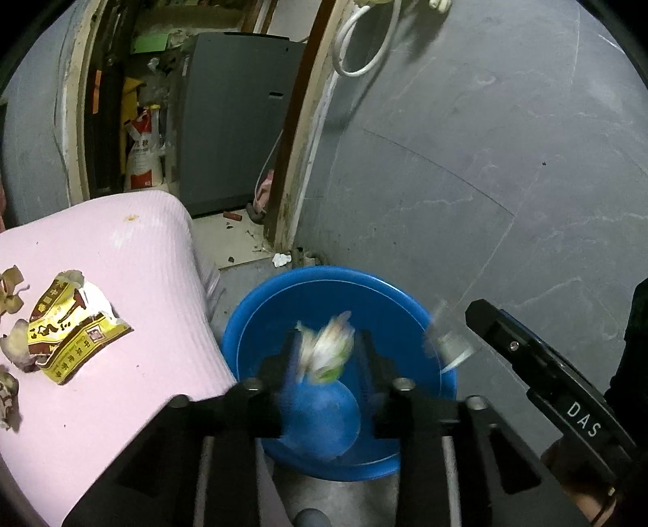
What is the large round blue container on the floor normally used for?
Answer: Holding water, laundry or waste
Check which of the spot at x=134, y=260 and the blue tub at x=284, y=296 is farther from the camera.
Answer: the blue tub
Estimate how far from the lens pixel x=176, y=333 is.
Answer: 4.8 inches
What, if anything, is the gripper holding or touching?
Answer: Nothing
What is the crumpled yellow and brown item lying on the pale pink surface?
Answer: A snack wrapper
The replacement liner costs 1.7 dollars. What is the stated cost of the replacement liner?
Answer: The replacement liner costs 1.7 dollars.
